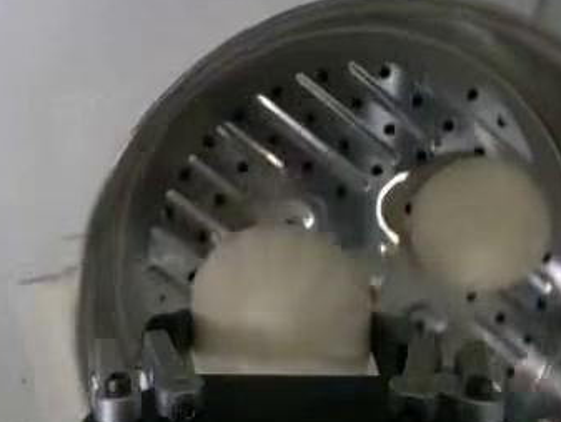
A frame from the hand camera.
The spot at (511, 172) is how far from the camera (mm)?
300
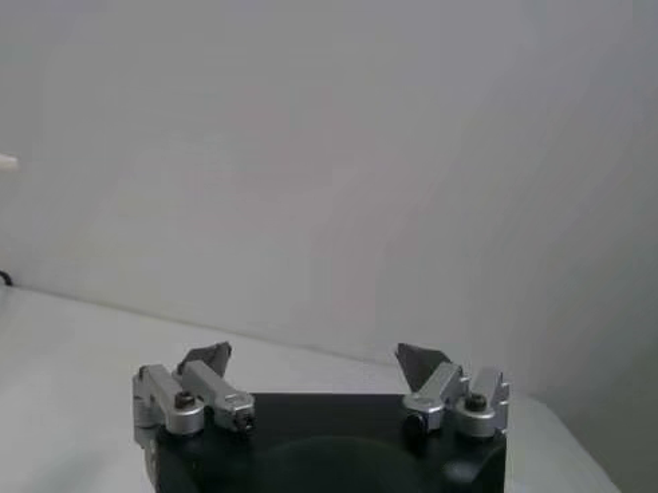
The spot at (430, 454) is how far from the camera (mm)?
136
